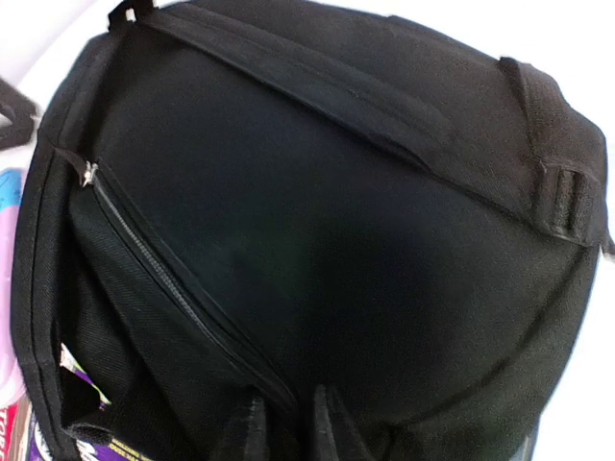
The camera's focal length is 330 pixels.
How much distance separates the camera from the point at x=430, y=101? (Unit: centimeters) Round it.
18
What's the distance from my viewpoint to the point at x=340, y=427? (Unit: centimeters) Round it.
7
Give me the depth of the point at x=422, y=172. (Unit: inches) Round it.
6
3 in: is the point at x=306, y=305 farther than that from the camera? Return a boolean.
true
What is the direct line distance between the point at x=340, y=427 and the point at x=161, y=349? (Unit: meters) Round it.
0.09
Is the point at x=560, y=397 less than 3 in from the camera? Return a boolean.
false
